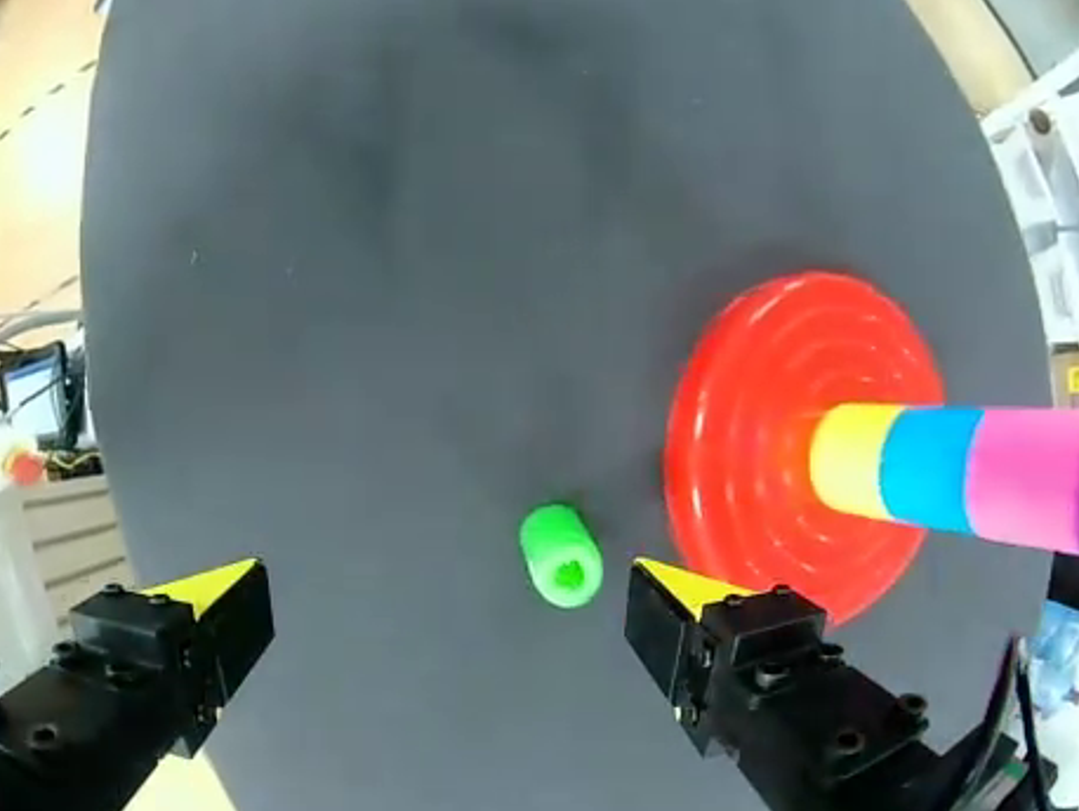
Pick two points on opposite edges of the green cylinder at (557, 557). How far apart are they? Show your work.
Actual span ≈ 2.4 cm
Edges: (527, 565), (598, 547)
Span in the image = √((598 − 527)² + (565 − 547)²) = 73 px
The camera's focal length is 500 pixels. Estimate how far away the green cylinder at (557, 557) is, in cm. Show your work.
Distance from the camera = focal length × actual span / span in the image = 500 × 2.4 / 73 = 16.4 cm
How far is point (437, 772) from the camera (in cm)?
20.2
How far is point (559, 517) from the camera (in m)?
0.188
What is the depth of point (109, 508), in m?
0.418
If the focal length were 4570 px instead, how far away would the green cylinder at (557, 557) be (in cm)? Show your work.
Distance from the camera = focal length × actual span / span in the image = 4570 × 2.4 / 73 = 150.2 cm
